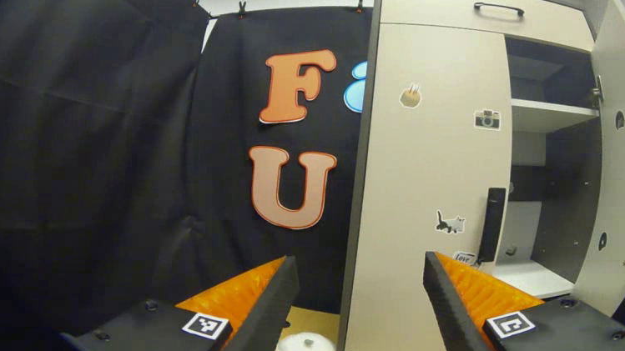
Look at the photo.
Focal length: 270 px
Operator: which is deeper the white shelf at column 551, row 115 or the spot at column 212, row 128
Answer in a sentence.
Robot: Of the white shelf at column 551, row 115 and the spot at column 212, row 128, the one sitting further away is the spot at column 212, row 128.
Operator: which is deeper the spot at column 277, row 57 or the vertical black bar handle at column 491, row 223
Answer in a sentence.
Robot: Of the spot at column 277, row 57 and the vertical black bar handle at column 491, row 223, the one sitting further away is the spot at column 277, row 57.
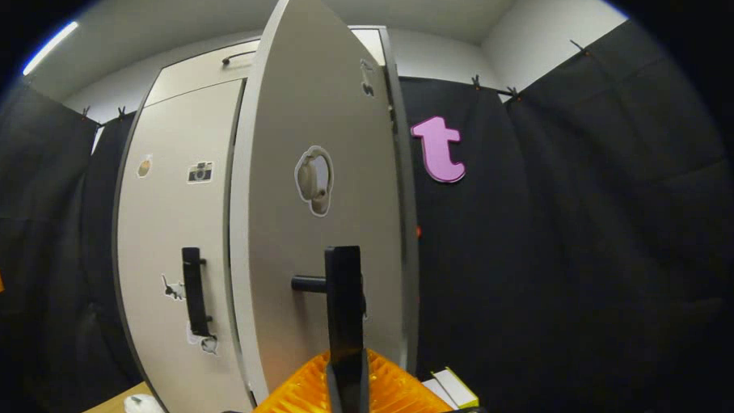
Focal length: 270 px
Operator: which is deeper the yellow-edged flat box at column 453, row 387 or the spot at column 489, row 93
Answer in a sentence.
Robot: Of the yellow-edged flat box at column 453, row 387 and the spot at column 489, row 93, the one sitting further away is the spot at column 489, row 93.
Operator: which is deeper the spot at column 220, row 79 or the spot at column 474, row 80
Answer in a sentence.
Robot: Of the spot at column 220, row 79 and the spot at column 474, row 80, the one sitting further away is the spot at column 474, row 80.
